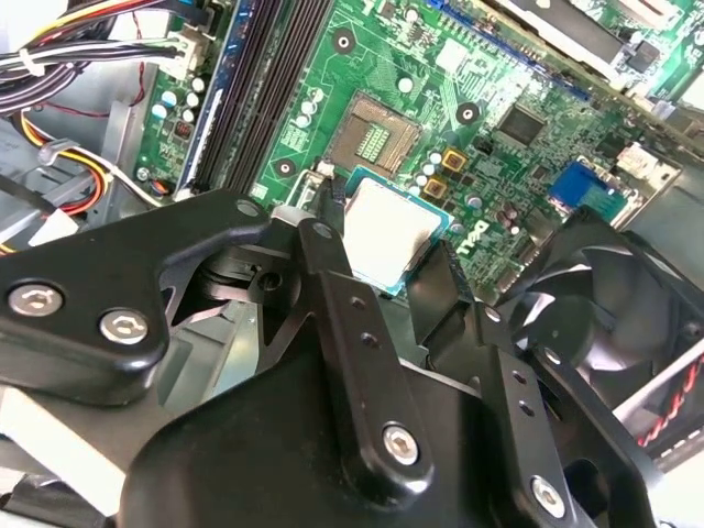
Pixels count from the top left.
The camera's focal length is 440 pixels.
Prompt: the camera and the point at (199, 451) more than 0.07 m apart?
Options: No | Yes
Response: No

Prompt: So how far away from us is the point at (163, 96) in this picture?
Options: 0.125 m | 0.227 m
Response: 0.227 m

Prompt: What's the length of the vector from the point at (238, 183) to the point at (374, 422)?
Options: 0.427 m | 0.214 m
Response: 0.214 m

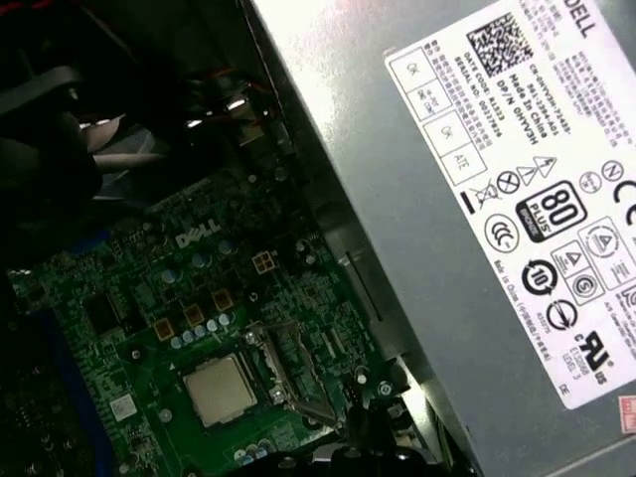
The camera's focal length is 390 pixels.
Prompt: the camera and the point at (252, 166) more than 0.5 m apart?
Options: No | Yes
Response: No

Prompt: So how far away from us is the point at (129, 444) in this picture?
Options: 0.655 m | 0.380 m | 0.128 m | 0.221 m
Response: 0.221 m

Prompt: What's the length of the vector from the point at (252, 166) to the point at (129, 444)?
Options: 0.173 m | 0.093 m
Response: 0.173 m

